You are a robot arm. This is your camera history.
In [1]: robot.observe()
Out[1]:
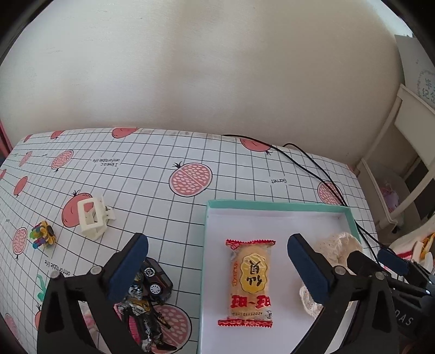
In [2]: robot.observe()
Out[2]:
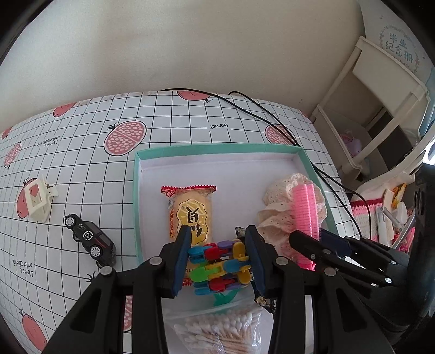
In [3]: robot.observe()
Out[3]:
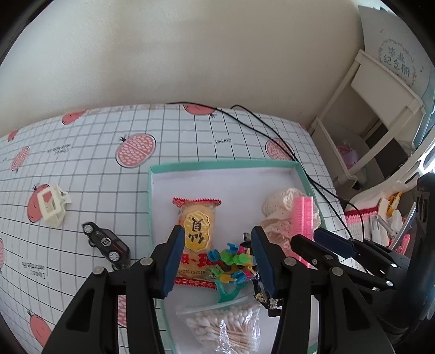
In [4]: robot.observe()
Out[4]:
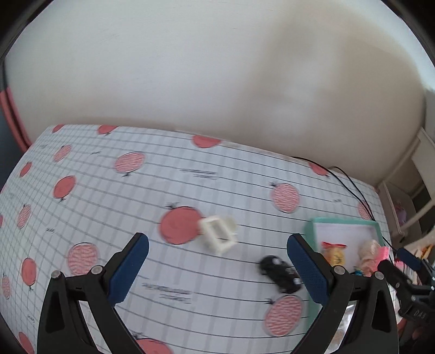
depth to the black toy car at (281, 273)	0.192 m
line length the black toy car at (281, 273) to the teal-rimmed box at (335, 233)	0.162 m
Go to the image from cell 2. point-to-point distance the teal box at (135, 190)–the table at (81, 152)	0.135 m
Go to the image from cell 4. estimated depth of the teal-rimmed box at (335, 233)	0.258 m
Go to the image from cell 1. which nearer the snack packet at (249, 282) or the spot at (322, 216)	the snack packet at (249, 282)
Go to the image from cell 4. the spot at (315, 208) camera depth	0.296 m
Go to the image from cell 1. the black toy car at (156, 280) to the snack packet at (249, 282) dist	0.090 m
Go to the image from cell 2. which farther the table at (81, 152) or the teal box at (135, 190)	the table
